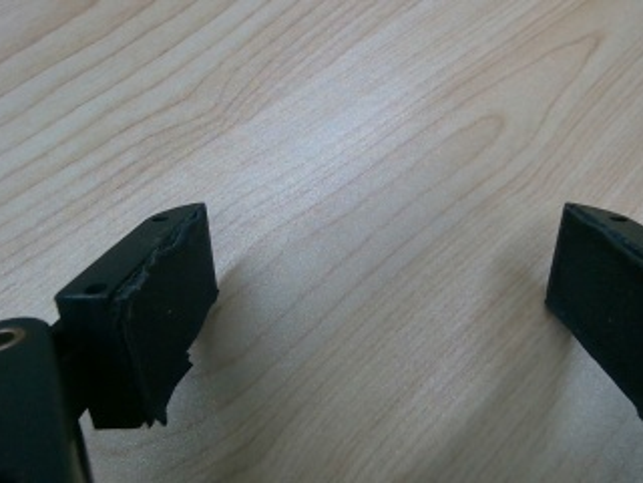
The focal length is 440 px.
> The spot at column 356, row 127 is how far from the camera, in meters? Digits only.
0.120
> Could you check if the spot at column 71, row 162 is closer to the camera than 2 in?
no
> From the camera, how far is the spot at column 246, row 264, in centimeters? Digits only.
10.6
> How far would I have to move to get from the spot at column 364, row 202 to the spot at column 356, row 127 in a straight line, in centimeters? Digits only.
2.3
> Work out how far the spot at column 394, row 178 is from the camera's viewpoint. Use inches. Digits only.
4.4
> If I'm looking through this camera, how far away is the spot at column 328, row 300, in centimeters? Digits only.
10.2
